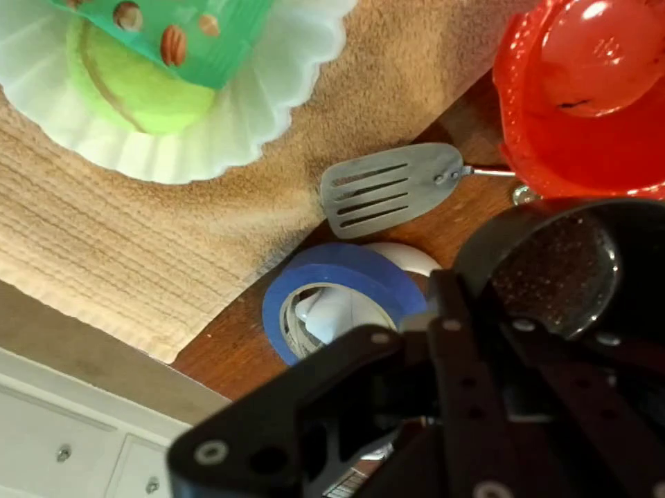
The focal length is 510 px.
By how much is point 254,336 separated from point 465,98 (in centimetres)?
22.4

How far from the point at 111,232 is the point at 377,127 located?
0.18 metres

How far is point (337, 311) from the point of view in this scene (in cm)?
30.9

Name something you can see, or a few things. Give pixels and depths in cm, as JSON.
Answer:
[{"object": "slotted spatula", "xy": [394, 187], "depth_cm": 28.6}, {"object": "white fluted bowl", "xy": [277, 103], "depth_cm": 22.5}, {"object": "blue tape roll", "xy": [359, 266], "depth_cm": 29.1}]

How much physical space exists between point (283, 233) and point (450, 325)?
21.0 centimetres

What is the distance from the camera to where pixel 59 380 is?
1.49 metres

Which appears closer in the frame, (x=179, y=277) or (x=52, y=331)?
(x=179, y=277)

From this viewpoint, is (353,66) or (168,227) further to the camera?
(168,227)

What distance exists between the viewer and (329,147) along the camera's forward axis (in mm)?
292

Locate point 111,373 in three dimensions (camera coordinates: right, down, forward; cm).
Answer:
(-63.6, 36.0, 151.2)

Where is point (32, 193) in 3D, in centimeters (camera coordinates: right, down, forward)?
(-17.6, -3.3, 31.2)

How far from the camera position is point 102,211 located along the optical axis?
31.6cm

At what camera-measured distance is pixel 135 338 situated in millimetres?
378

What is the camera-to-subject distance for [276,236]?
1.072 feet

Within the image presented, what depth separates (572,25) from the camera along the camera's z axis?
0.26m

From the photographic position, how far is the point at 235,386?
41.6cm

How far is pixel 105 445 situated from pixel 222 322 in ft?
4.28

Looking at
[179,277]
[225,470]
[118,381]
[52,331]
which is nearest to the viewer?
[225,470]
